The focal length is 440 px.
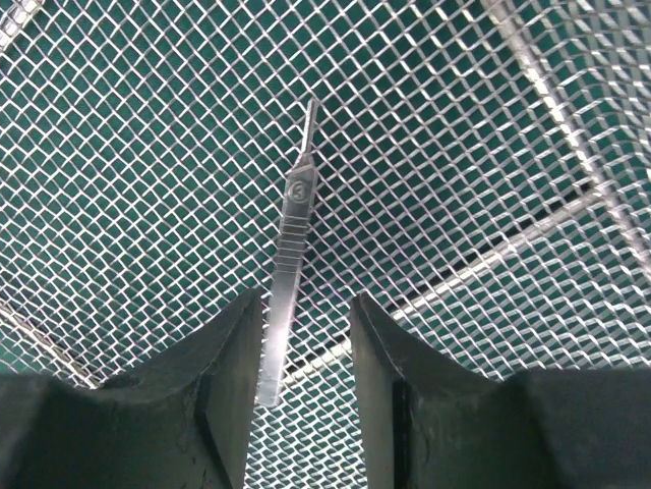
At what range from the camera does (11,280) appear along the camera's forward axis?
0.561 ft

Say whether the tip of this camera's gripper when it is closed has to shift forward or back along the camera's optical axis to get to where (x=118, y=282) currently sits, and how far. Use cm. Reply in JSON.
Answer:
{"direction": "forward", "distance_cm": 2.1}

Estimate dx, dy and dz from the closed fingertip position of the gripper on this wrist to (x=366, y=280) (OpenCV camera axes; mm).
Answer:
(22, -7, 13)

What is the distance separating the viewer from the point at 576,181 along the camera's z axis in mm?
142

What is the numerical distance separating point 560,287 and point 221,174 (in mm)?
126

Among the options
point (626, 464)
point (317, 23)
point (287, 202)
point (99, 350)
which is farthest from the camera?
point (99, 350)

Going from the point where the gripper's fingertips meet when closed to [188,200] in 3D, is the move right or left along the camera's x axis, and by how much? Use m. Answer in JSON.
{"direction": "left", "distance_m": 0.041}

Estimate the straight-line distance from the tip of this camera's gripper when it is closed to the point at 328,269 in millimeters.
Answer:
18

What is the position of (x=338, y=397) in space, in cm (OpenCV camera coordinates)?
(0.5, 6.5, 18.5)

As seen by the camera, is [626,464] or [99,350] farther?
[99,350]

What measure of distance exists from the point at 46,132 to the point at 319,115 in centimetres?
9.4

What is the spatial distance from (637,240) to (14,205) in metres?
0.219

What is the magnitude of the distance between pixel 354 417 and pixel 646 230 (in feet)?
0.428

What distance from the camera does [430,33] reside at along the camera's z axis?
127 millimetres

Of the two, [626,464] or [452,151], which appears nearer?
[626,464]

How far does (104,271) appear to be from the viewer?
0.546ft

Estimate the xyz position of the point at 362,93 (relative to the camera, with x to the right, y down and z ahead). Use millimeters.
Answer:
(11, -46, 135)

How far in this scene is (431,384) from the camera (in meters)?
0.073

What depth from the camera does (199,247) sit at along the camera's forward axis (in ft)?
0.527

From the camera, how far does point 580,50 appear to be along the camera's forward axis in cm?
12.4

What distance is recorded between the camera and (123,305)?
172 mm

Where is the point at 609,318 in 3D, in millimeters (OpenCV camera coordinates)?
(103, 27, 161)

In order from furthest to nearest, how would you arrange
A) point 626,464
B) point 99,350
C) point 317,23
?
point 99,350 > point 317,23 > point 626,464

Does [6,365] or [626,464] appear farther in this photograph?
[6,365]

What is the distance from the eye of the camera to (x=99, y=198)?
0.155m

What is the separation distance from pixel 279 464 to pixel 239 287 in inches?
3.81

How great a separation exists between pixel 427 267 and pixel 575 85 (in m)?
0.072
